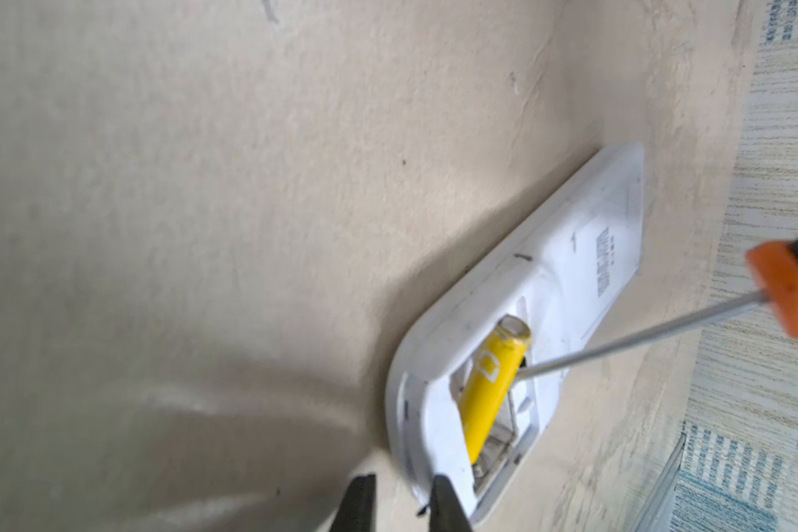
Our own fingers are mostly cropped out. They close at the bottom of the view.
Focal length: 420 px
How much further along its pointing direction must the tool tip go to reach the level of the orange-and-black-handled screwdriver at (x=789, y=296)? 0.7 cm
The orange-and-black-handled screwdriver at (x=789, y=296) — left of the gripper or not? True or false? false
